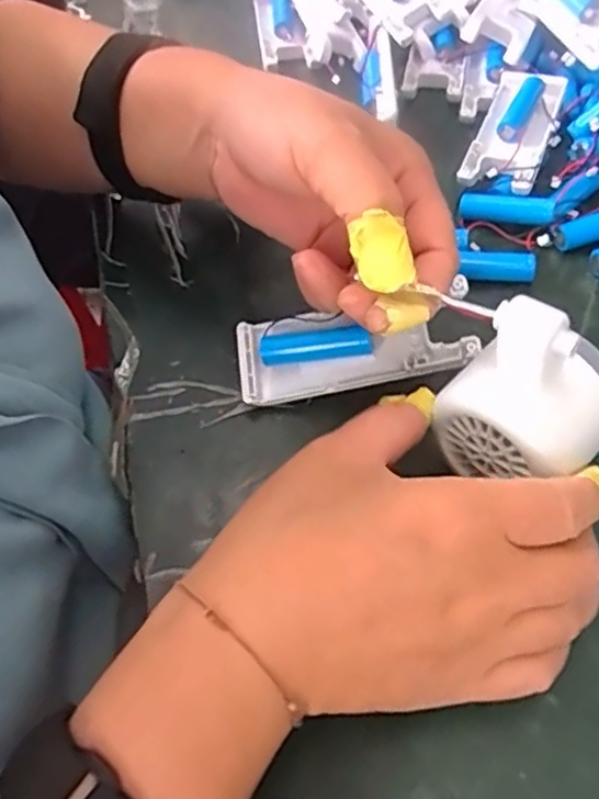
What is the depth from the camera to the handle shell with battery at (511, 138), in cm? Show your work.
Opposite edges: (518, 71), (470, 187)
Real size across the view ≈ 7.3 cm
Size in pixels = sqrt((518 - 470)^2 + (187 - 71)^2) = 126 px
Focal length ≈ 720 px
Distance from the camera = focal length * real size / size in pixels = 720 * 7.3 / 126 = 41.7 cm
